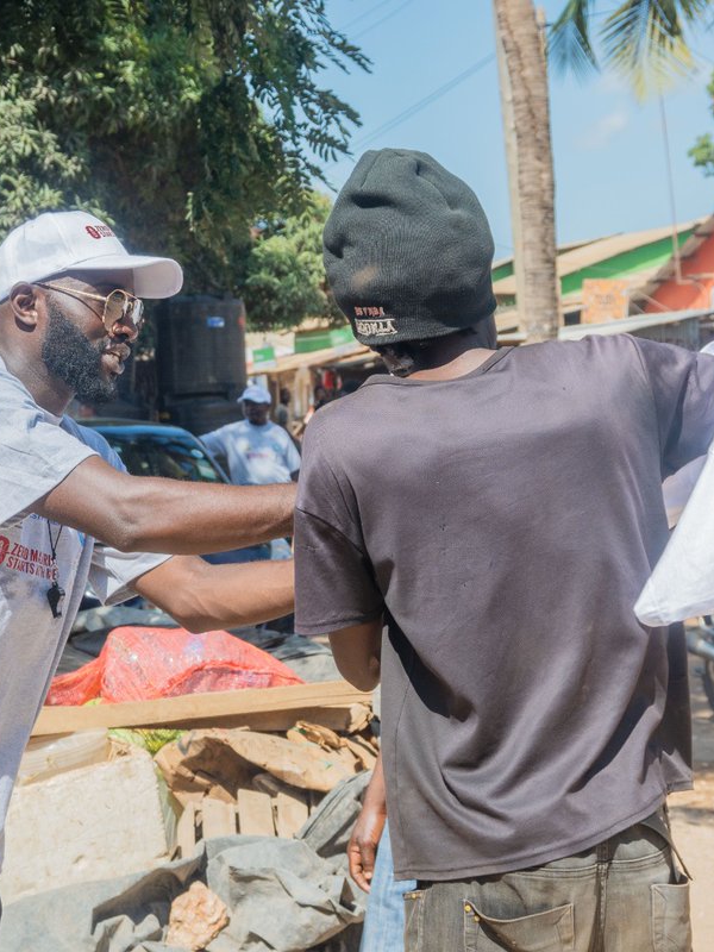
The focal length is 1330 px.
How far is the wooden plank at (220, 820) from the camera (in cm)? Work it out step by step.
Edges: (208, 796), (208, 839)
Actual size ~ 16.2 cm
Apparent size = 839 - 796 = 43 px
Distance = focal length * actual size / apparent size = 1330 * 16.2 / 43 = 501.1 cm
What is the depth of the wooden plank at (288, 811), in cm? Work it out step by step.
Edges: (285, 792), (285, 837)
Actual size ~ 17.1 cm
Apparent size = 837 - 792 = 45 px
Distance = focal length * actual size / apparent size = 1330 * 17.1 / 45 = 505.4 cm
